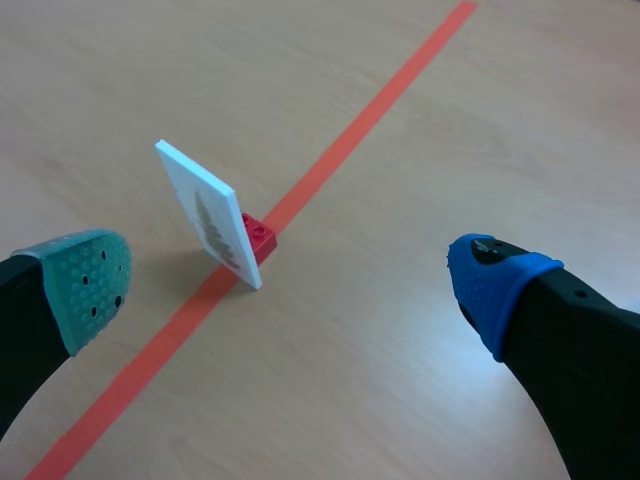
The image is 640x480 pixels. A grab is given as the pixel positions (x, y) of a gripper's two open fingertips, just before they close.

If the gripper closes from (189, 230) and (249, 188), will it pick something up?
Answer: Yes

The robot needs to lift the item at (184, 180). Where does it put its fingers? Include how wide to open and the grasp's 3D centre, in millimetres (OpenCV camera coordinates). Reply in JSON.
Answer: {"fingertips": [[160, 168], [260, 237]], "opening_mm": 85, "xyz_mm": [-71, -22, 234]}

